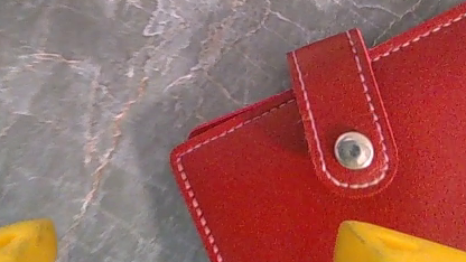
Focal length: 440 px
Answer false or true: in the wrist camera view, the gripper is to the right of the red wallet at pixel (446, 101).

False

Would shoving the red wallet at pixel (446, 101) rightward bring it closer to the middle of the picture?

No

